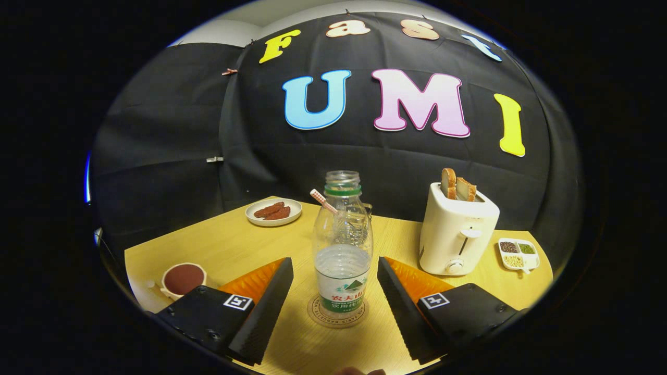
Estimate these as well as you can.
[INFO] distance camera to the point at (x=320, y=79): 55.9 centimeters
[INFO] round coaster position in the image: (x=338, y=322)
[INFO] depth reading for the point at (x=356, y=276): 13.4 centimeters
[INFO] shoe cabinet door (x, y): not visible
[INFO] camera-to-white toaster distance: 21.0 centimeters
